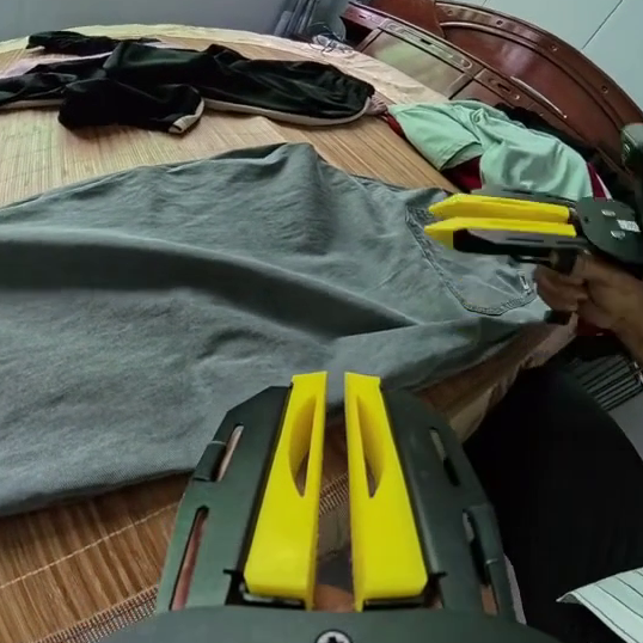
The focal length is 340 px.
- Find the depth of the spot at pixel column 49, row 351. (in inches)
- 7.7 in.
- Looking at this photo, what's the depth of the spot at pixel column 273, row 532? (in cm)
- 6.4 cm.
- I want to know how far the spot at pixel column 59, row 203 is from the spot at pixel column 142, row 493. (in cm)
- 29.7 cm.
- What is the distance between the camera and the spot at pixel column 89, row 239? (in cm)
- 26.1 cm.
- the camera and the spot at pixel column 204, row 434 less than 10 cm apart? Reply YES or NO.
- NO.
